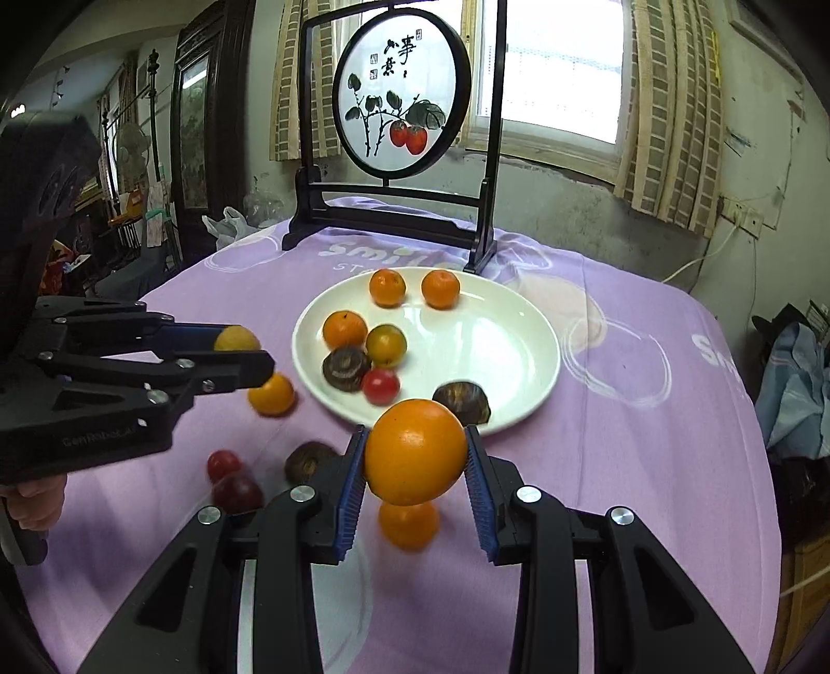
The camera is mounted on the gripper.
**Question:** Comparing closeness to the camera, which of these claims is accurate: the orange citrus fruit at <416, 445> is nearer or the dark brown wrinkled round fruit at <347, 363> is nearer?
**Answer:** the orange citrus fruit is nearer

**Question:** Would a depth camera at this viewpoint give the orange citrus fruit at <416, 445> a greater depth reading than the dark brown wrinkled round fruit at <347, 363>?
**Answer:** no

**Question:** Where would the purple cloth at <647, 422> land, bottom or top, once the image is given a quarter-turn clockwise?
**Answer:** bottom

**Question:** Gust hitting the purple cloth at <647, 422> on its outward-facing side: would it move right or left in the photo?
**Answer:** left

